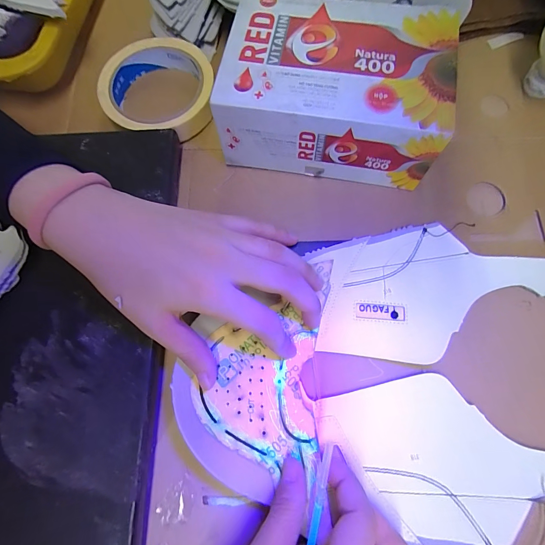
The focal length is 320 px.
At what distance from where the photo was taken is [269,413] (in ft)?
0.695

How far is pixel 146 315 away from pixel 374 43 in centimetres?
23.7

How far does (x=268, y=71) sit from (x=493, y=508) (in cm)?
31.6

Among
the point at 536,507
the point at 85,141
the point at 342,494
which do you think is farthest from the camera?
the point at 85,141

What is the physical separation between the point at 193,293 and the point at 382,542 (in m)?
0.170

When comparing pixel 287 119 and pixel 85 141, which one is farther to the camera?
pixel 85 141

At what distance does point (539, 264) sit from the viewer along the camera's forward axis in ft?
0.780

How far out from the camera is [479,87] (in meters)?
0.284

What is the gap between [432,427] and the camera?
8.37 inches

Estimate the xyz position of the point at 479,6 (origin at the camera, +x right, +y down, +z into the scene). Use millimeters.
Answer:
(197, -253, 298)

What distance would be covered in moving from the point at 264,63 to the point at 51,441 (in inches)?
11.11

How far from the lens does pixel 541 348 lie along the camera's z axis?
228 millimetres

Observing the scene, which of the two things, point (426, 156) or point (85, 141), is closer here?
point (426, 156)

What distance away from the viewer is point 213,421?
0.212 metres

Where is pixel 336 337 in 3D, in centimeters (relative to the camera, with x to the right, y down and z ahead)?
(4.6, 4.7, 22.9)

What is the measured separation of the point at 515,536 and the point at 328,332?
0.159 meters

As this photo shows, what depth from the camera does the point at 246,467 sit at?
0.202 meters

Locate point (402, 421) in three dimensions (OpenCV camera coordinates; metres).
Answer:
(0.087, 0.099, 0.214)

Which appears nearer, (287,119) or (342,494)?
(342,494)

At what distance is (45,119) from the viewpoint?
29.4 centimetres

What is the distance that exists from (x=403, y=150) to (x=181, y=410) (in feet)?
0.751

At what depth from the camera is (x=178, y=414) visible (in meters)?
0.206

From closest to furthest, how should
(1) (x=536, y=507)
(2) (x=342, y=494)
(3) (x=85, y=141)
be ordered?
(2) (x=342, y=494), (1) (x=536, y=507), (3) (x=85, y=141)
